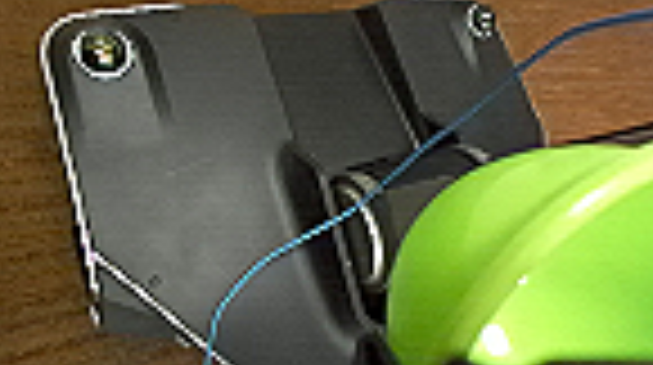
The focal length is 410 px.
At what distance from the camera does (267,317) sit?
1.343ft

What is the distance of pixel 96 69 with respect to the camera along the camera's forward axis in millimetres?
404

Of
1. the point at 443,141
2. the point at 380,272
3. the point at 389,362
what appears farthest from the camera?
the point at 443,141

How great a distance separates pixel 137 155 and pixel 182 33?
5.98 inches

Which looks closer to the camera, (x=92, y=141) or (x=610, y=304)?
(x=610, y=304)

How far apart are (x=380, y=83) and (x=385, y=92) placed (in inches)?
0.60

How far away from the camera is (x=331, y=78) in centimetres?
56.2

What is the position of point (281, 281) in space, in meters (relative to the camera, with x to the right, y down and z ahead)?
(-0.046, 0.102, 0.422)

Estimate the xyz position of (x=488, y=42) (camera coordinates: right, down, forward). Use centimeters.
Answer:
(26.3, -22.7, 66.0)

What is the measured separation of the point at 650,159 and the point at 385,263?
0.294 meters

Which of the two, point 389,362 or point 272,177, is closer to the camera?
point 389,362

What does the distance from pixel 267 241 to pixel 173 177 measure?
11.6 cm

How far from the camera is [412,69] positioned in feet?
1.906

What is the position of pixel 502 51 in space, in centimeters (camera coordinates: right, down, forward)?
(28.9, -21.6, 67.2)

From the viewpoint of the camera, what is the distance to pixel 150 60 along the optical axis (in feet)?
1.432

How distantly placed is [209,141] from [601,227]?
1.227 feet

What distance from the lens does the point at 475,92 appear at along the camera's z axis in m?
0.620

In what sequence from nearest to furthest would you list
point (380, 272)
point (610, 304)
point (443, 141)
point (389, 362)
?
1. point (389, 362)
2. point (610, 304)
3. point (380, 272)
4. point (443, 141)

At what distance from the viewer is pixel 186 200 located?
415 millimetres

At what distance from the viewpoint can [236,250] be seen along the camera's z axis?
1.365 ft

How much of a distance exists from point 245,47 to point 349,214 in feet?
0.804

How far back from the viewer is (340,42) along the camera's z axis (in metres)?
0.592

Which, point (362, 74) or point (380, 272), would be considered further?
point (362, 74)
